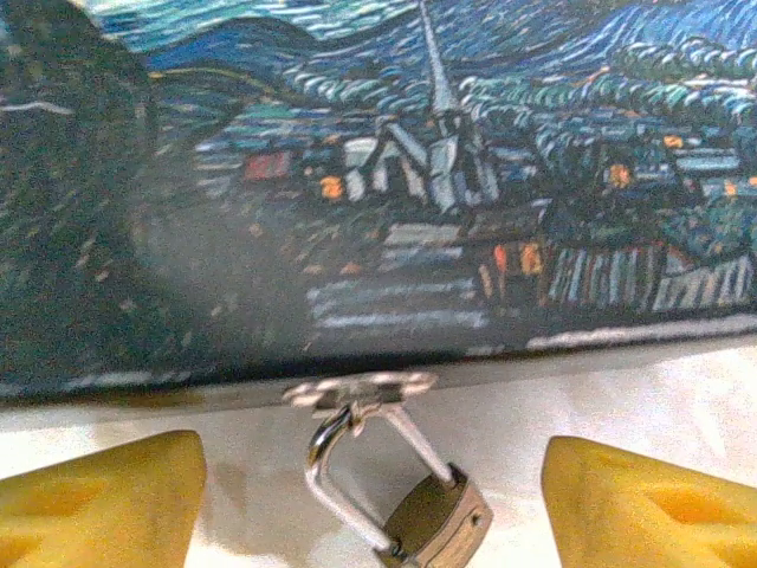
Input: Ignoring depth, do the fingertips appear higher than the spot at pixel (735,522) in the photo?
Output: yes
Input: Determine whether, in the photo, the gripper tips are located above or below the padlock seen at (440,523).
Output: above
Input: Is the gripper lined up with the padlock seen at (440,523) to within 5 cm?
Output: yes
